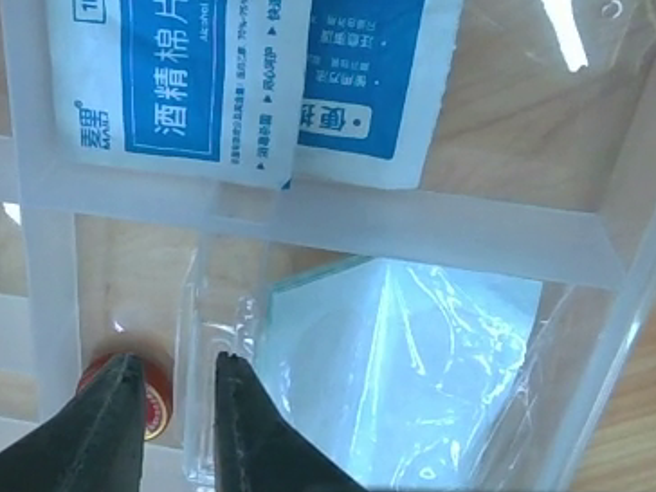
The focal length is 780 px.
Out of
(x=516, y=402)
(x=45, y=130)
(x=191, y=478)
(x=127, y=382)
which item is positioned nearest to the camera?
(x=127, y=382)

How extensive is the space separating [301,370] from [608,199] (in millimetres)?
76

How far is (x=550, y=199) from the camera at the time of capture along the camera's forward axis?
0.555ft

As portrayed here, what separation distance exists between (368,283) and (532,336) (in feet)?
0.12

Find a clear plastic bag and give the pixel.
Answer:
(400,372)

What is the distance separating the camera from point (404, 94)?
0.503 feet

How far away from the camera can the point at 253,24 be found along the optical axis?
14.0 centimetres

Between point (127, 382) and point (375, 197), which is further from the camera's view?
point (375, 197)

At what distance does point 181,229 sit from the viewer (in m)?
0.18

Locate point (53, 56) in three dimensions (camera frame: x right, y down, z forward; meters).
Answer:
(-0.054, -0.037, 0.147)

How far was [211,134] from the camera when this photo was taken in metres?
0.15

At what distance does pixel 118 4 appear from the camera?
0.14 metres

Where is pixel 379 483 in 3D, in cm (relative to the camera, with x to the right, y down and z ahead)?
(1.3, 6.1, 20.1)

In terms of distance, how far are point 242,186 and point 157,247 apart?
0.101ft

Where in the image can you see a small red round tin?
[154, 404]

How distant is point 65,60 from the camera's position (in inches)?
5.78

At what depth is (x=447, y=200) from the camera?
0.17 m

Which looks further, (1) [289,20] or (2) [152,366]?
(2) [152,366]

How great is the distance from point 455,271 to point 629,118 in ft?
0.14
